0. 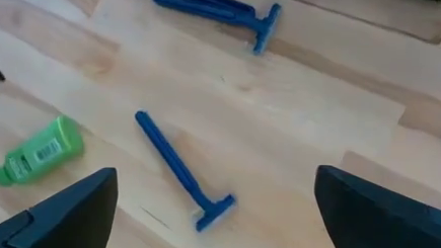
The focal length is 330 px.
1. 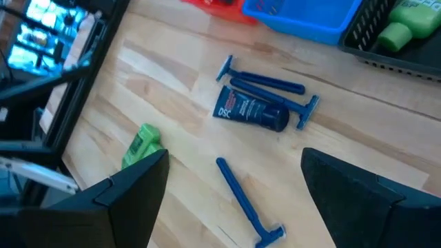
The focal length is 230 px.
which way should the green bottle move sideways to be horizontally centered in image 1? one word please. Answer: left
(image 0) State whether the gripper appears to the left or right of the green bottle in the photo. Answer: right
